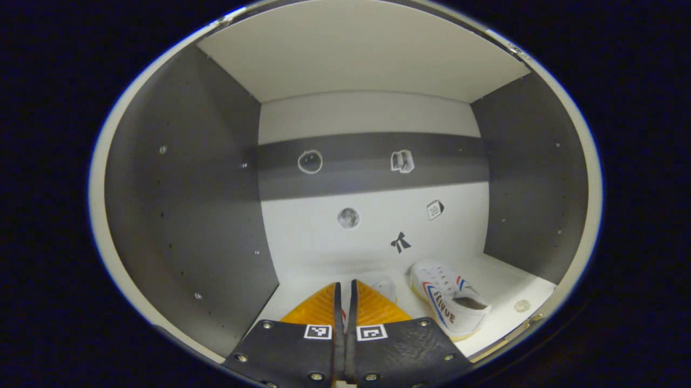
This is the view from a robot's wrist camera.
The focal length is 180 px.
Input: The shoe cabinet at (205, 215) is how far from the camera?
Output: 14.8 cm
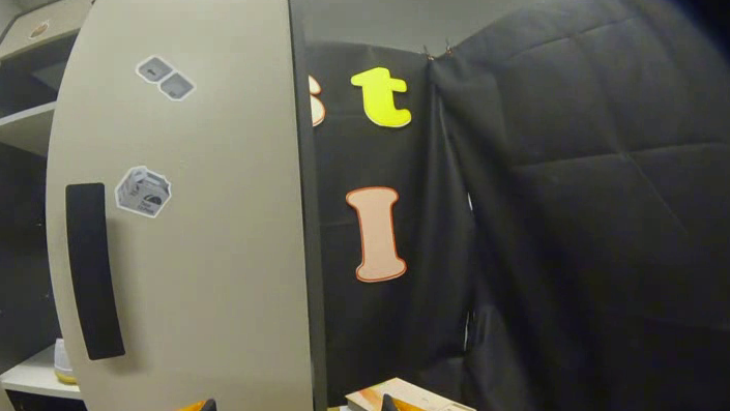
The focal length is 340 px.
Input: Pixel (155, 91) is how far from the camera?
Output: 27.2 cm
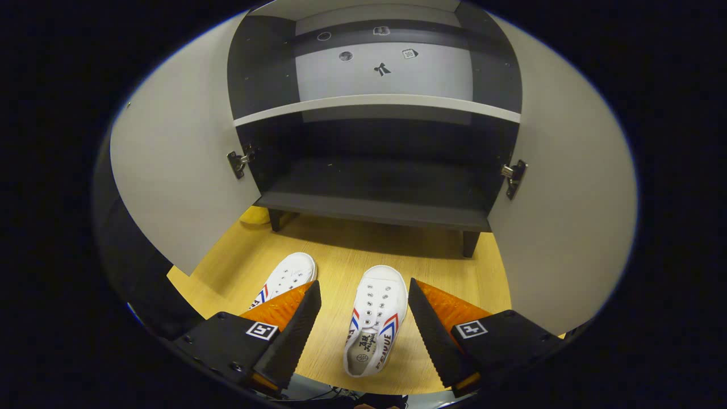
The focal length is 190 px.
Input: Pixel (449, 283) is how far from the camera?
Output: 27.7 cm
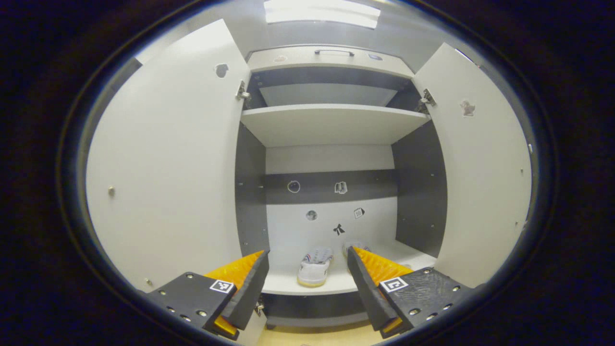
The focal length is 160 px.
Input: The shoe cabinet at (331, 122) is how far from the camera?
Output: 38.0 cm
